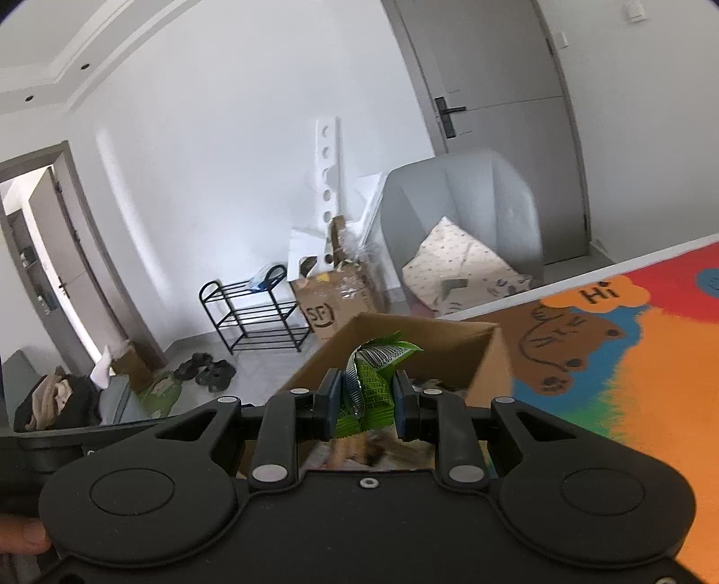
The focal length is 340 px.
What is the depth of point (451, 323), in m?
0.285
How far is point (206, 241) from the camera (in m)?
2.025
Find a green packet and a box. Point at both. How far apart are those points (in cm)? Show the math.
Green packet: at (368, 406), depth ≈ 12.2 cm
Box: at (333, 297), depth ≈ 175.0 cm
Gap in the image plane ≈ 19.3 cm
Depth gap = 175.0 − 12.2 = 162.8 cm
Straight-line distance = √(gap in the image plane² + depth gap²) = √(19.3² + 162.8²) = 163.9 cm
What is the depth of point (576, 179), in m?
1.621
